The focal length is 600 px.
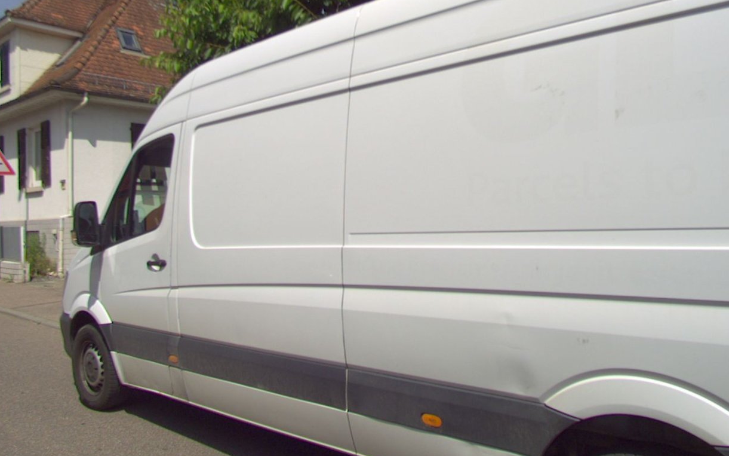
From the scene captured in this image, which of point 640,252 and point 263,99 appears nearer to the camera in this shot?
point 640,252

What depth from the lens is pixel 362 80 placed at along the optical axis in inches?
115

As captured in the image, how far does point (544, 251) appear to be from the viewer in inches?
86.8

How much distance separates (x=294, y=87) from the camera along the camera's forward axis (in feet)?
10.6

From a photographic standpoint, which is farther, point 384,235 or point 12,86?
point 12,86

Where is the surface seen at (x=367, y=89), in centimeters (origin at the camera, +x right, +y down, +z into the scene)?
(2, -65, 287)

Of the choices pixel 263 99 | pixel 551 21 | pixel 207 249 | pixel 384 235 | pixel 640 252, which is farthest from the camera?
pixel 207 249

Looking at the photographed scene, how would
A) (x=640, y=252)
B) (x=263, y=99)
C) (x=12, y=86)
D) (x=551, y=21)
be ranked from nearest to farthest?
(x=640, y=252) → (x=551, y=21) → (x=263, y=99) → (x=12, y=86)

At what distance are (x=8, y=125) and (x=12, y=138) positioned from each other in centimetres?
54

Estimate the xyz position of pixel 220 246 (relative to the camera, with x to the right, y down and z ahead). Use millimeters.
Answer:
(-851, 105, 3564)

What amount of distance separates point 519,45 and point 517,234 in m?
0.74

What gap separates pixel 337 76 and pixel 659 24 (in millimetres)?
1542

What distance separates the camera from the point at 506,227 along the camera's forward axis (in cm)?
235

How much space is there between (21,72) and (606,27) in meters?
19.7

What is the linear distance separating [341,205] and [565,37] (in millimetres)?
1289

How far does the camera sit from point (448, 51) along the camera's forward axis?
2.56 meters

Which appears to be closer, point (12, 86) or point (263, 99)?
point (263, 99)

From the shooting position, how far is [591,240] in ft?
6.90

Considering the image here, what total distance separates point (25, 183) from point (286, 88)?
16534 mm

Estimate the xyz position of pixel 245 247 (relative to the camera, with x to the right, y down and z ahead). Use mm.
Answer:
(-670, 101, 3401)

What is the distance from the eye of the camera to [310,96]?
10.3 feet

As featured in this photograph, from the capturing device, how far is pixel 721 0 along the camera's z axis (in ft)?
6.14

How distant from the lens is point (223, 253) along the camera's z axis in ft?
11.5
